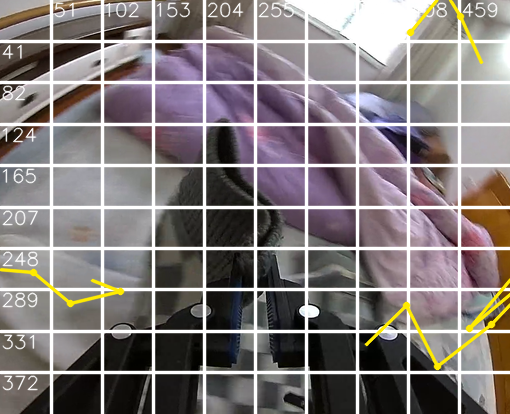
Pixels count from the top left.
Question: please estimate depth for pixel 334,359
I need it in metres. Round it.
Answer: 0.06 m

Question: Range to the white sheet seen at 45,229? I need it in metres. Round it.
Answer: 0.30 m

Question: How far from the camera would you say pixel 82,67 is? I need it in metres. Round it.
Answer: 1.00 m

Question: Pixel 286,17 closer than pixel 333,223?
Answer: no

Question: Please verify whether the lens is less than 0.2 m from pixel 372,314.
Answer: no

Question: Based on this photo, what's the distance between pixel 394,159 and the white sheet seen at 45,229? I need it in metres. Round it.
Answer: 1.09 m

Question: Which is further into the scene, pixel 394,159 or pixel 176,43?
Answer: pixel 176,43

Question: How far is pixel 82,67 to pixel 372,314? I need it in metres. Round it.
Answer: 1.65 m

